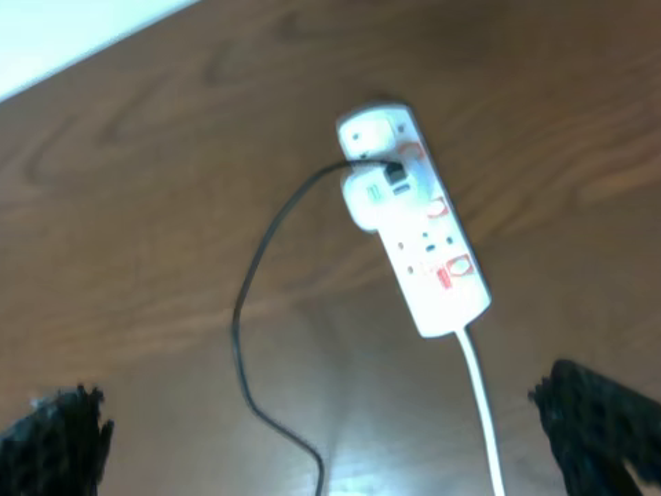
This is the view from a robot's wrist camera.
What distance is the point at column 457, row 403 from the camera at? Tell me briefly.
Close to 0.398 m.
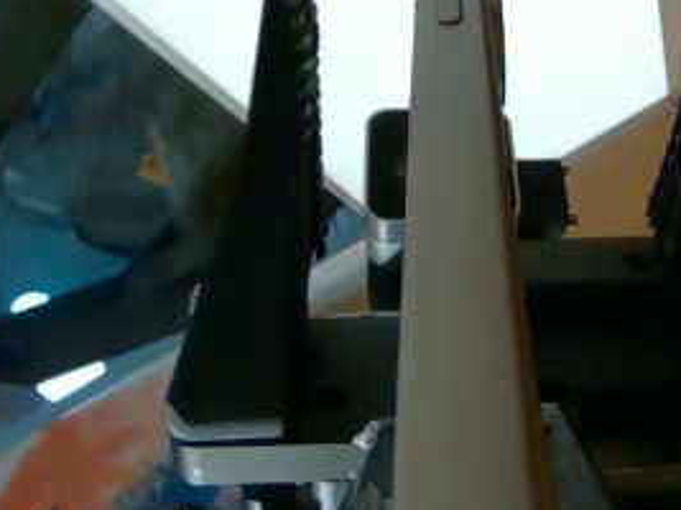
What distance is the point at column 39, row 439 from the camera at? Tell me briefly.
Close to 1.028 m.
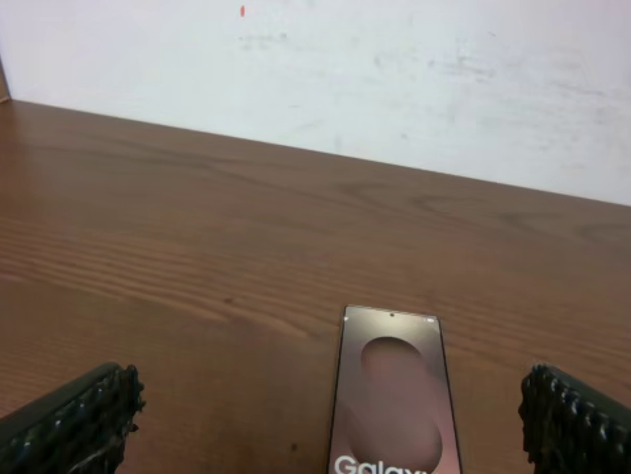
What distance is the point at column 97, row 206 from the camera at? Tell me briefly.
Close to 0.431 m.
